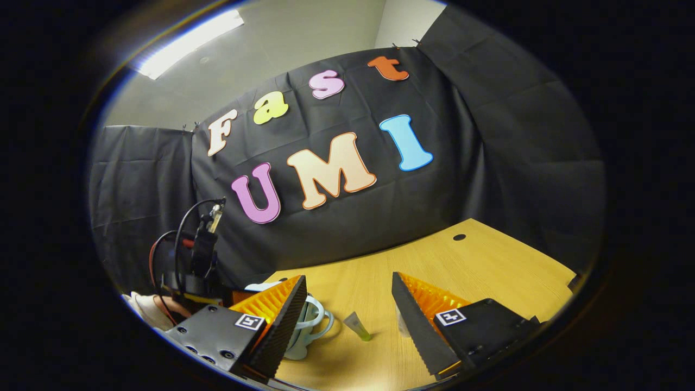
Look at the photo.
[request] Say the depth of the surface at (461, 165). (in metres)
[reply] 0.701 metres
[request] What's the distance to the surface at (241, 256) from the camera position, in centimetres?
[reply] 89.0 centimetres
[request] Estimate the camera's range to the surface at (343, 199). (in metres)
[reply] 0.785 metres
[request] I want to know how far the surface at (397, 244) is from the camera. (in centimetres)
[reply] 78.3 centimetres
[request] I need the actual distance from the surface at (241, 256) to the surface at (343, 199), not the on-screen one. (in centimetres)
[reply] 75.8 centimetres
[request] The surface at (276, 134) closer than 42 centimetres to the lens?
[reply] no
